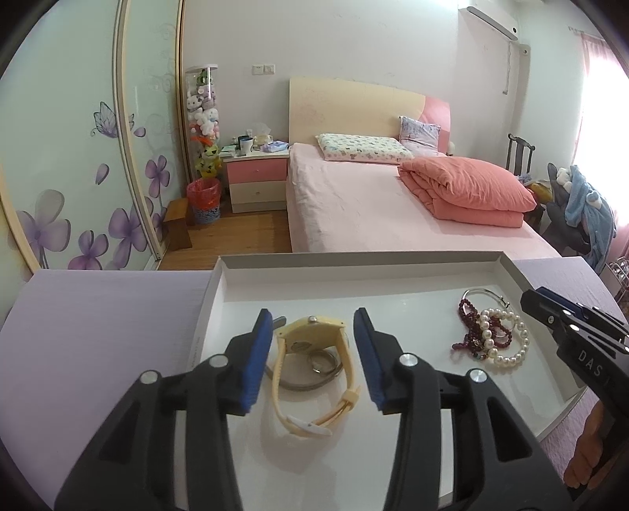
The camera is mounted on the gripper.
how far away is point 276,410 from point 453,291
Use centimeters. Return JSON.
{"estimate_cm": 20.7}
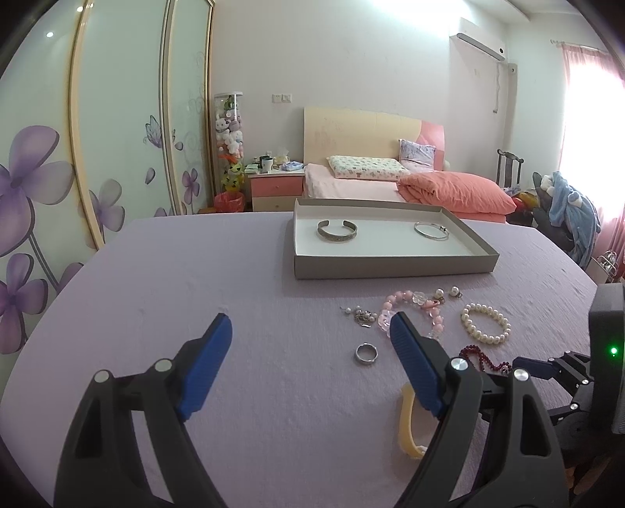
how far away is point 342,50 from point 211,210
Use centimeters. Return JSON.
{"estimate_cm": 187.7}
